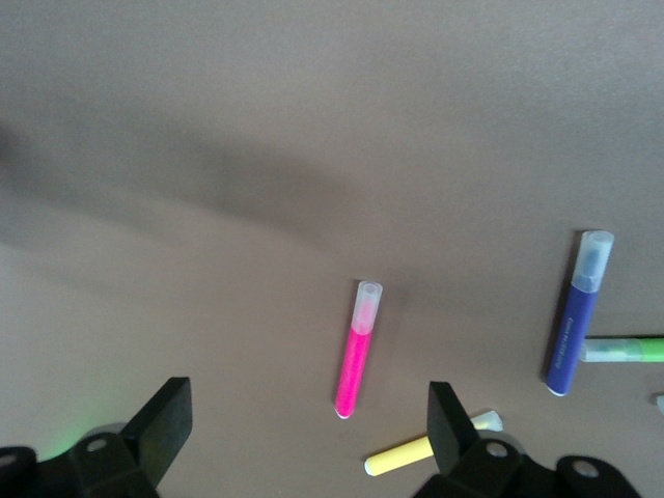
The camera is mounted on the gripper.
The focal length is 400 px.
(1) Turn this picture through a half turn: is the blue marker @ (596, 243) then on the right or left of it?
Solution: left
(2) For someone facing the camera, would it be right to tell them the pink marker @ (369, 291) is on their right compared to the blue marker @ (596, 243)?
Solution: yes
